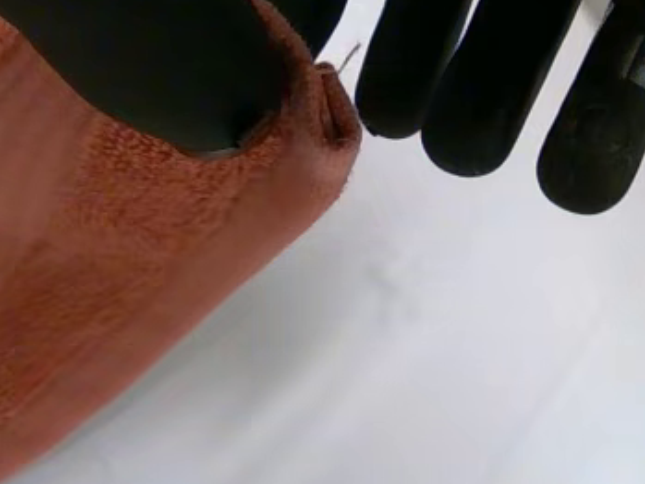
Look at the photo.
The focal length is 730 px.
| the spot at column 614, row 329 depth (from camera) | 46.8 centimeters |
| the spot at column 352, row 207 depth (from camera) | 36.9 centimeters |
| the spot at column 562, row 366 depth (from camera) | 42.4 centimeters |
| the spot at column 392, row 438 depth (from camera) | 33.8 centimeters |
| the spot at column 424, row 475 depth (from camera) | 34.1 centimeters |
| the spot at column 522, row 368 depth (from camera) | 40.3 centimeters |
